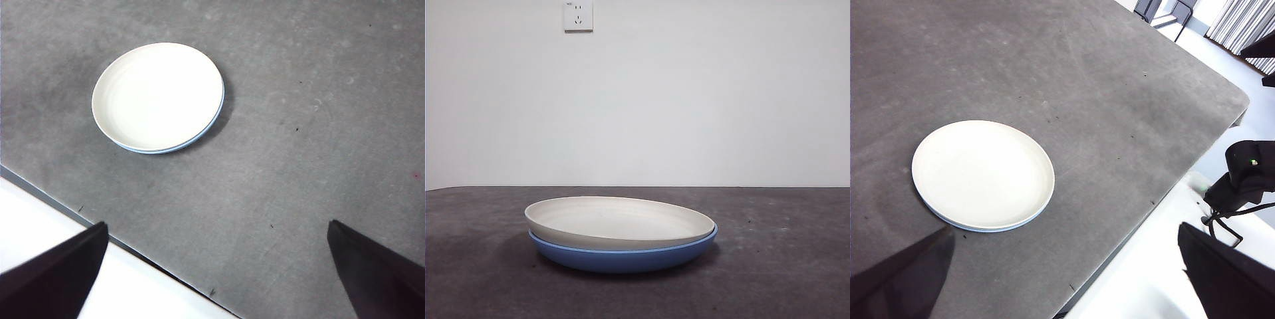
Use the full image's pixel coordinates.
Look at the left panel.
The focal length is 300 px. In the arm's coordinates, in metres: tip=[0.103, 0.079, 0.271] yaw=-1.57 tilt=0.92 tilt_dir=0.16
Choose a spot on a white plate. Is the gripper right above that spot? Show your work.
White plate: at (157, 97)
Going straight down, the gripper lands at: (263, 298)
Gap right in the image ≈ -0.148 m
Gap up in the image ≈ 0.295 m
Image right, in the arm's axes = (cos(yaw), sin(yaw)) = (cos(-1.57), sin(-1.57)) = (0.001, -1.000)
Image up, in the arm's axes = (-sin(yaw), cos(yaw)) = (1.000, 0.001)
Move = gap right * image right + gap up * image up = -0.148 * (0.001, -1.000) + 0.295 * (1.000, 0.001) = (0.295, 0.148) m
Target = tip + move = (0.103, 0.079) + (0.295, 0.148) = (0.398, 0.227) m
Distance to move = sqrt(0.295^2 + 0.148^2) = 0.330 m
Lined up (within 0.02 m)? 0.330 >= 0.02, so no
